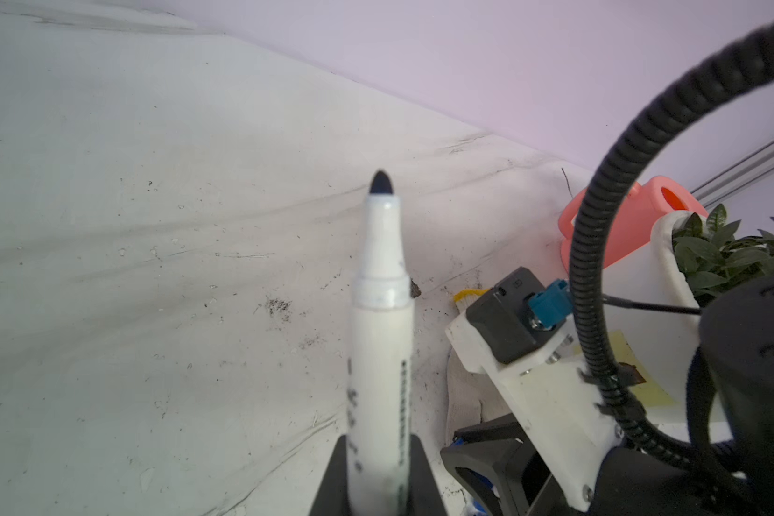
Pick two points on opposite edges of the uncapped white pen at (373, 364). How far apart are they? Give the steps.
Physical size ≈ 1.2 cm
Edges: (348, 364), (411, 366)
Apparent size = √((411 - 348)² + (366 - 364)²) = 63 px
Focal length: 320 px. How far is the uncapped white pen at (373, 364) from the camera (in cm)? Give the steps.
Distance = focal length · physical size / apparent size = 320 · 1.2 / 63 = 6.1 cm
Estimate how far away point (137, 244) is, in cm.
23.4
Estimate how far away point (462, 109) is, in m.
0.455
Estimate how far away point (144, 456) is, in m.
0.185
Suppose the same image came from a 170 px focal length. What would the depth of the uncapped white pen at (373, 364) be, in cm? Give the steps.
Distance = focal length · physical size / apparent size = 170 · 1.2 / 63 = 3.2 cm
